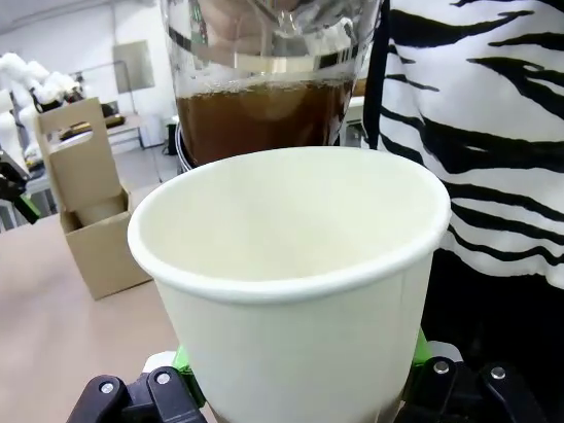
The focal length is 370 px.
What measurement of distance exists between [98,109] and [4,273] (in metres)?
0.33

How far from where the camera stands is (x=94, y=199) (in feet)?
1.51

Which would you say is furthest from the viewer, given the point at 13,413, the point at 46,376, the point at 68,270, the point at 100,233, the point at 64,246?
the point at 64,246

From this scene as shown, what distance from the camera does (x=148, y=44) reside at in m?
5.74

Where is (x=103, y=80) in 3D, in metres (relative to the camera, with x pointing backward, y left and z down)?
(-5.535, 2.983, -2.206)

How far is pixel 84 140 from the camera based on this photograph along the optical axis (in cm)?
41.9

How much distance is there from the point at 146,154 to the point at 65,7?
3.02 metres

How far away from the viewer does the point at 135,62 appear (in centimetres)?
570.8

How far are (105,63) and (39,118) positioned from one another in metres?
6.25

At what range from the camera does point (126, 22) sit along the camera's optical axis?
5452mm

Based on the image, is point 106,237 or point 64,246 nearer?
point 106,237

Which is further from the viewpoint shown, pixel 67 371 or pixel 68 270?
pixel 68 270

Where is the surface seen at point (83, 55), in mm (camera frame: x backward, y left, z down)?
(-5274, 3294, -2630)

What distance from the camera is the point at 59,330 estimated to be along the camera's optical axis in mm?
350

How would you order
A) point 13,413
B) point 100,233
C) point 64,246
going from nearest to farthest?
point 13,413, point 100,233, point 64,246

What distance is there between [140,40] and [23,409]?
6612 mm

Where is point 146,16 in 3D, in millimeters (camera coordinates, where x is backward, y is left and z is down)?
(-5597, 2330, -3379)

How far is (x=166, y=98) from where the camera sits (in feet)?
20.11

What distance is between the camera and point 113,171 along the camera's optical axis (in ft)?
1.50

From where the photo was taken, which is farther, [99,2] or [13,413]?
[99,2]

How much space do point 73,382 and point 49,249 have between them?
352mm

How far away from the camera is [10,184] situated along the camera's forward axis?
373 millimetres

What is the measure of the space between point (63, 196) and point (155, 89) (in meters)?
6.25
